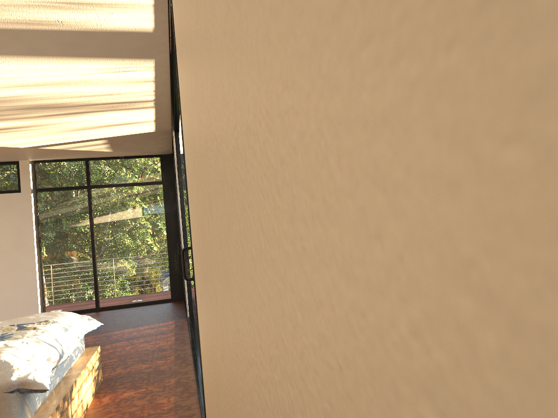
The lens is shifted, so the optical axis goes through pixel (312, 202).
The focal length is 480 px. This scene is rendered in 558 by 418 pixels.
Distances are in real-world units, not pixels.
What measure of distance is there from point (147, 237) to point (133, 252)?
34 centimetres

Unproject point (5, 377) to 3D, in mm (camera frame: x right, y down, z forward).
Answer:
(-1357, 776, 2124)

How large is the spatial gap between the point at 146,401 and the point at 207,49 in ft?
10.5

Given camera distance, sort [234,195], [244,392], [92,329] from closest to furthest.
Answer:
1. [234,195]
2. [244,392]
3. [92,329]

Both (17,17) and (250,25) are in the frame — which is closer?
(250,25)

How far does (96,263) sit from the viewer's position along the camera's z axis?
7.76m

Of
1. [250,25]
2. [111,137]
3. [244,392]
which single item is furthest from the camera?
[111,137]

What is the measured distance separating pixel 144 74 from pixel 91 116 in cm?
119

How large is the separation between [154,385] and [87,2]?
8.45 feet

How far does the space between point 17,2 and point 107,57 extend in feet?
3.28

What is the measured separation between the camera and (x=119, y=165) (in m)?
7.97

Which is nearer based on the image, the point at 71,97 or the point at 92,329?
the point at 92,329

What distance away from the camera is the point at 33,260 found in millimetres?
7420

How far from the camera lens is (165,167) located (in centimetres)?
815

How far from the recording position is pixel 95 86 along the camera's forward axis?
406cm

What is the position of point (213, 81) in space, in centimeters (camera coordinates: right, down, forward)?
(-9, -12, 46)

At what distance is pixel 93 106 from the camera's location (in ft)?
15.1

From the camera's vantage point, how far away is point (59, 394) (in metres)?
2.60

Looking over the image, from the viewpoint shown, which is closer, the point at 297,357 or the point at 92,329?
the point at 297,357

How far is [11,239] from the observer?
7353 mm

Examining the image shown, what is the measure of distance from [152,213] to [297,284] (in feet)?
27.2

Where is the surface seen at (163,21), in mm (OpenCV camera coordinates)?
(-983, -1188, 3170)

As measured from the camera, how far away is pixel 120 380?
3711 millimetres
